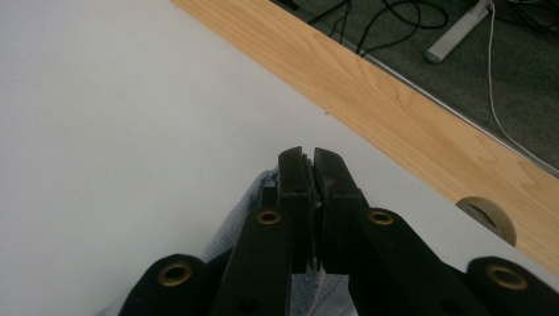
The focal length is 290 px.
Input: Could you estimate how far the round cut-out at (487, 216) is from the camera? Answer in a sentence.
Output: The round cut-out at (487, 216) appears at a camera distance of 0.232 meters.
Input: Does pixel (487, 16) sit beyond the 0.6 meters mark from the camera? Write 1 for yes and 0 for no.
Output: 1
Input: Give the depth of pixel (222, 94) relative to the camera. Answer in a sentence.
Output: As far as I can tell, pixel (222, 94) is 0.250 meters from the camera.
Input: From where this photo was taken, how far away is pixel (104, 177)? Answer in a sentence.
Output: The camera depth at pixel (104, 177) is 0.209 meters.
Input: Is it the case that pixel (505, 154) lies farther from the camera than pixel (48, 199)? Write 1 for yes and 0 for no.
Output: 1
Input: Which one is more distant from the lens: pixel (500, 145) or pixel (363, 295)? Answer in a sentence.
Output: Of pixel (500, 145) and pixel (363, 295), the one sitting further away is pixel (500, 145).
